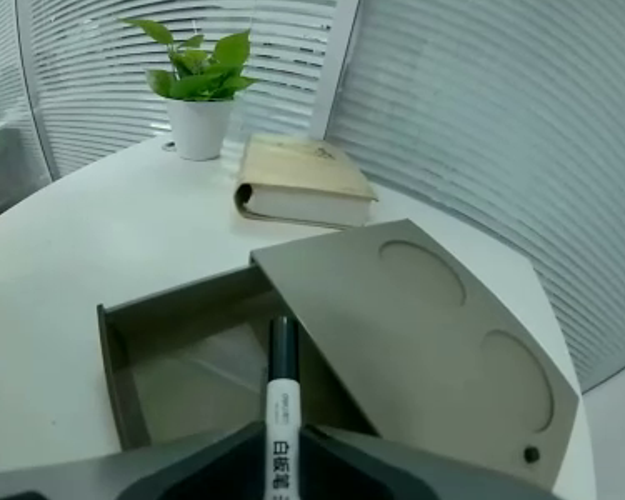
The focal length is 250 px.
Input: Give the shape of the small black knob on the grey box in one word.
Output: Round
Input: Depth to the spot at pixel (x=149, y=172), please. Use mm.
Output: 344
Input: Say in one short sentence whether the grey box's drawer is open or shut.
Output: The drawer is open.
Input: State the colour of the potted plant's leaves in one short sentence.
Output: The leaves are green.
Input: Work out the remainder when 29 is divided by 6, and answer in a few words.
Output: The remainder is 5.
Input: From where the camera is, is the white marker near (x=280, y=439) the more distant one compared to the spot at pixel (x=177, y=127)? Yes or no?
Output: no
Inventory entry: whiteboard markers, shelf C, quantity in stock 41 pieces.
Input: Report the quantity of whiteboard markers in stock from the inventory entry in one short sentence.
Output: There are 41 pieces in stock.
